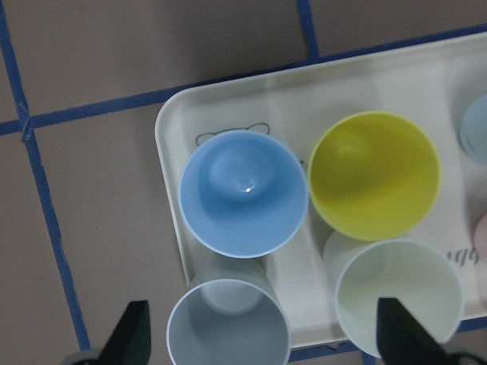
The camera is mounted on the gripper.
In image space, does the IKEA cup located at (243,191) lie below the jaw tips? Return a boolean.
False
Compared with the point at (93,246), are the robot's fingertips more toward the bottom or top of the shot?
Bottom
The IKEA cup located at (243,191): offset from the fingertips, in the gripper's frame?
Left: 0.004 meters / up: 0.031 meters / forward: 0.125 meters
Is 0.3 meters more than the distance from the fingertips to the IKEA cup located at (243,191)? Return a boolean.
True
